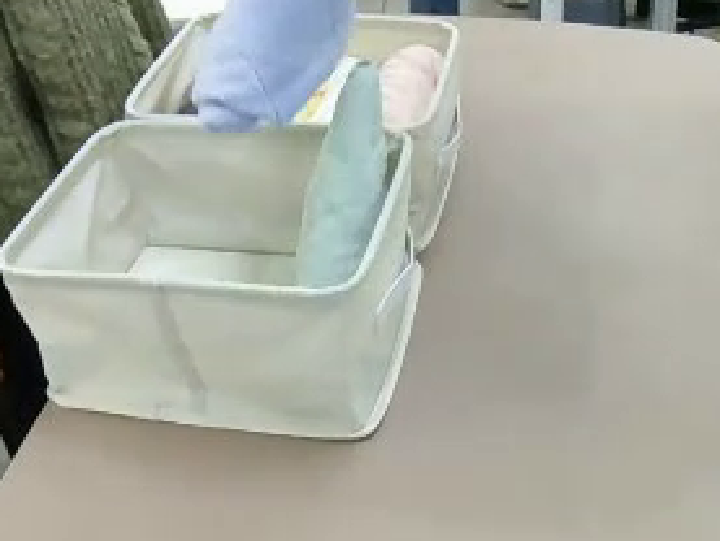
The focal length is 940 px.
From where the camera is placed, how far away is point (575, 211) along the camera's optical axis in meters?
0.892

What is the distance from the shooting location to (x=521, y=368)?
0.733 m

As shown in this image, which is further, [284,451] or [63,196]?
[63,196]

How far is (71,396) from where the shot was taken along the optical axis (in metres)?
0.728

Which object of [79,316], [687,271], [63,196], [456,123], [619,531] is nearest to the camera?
[619,531]

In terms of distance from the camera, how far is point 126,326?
661 mm

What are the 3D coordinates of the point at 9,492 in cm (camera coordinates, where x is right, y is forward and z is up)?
(-26.8, 66.8, -16.3)

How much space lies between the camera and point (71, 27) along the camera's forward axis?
838mm

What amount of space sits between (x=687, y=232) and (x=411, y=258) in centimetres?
27.5

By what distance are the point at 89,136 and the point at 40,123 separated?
0.051 m

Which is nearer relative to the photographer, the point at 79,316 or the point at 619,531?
the point at 619,531

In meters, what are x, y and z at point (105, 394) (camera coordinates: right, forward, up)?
(-0.200, 0.715, -0.094)

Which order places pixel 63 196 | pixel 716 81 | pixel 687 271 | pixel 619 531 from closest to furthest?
pixel 619 531 < pixel 63 196 < pixel 687 271 < pixel 716 81

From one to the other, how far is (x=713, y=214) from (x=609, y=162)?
0.129m

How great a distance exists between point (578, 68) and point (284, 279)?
51.3 cm

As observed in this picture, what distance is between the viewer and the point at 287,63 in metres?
0.611

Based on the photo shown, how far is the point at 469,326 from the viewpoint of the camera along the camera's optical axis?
2.548 ft

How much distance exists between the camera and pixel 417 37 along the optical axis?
3.119ft

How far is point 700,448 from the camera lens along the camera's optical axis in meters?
0.658

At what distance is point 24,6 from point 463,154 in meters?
0.466

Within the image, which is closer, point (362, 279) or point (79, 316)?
point (362, 279)

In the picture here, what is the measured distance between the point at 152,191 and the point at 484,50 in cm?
52.0

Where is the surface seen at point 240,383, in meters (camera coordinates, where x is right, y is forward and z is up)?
(-0.087, 0.674, -0.081)
